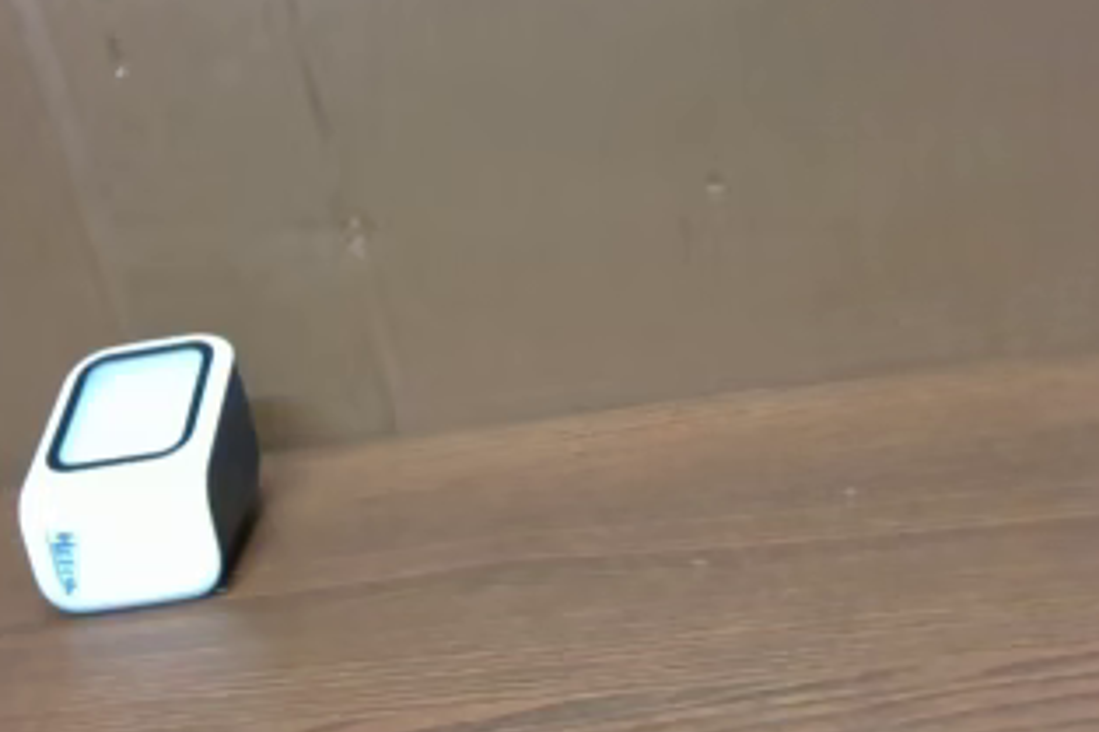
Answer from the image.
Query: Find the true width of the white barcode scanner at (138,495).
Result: 10.9 cm
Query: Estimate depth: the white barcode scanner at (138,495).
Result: 50.4 cm
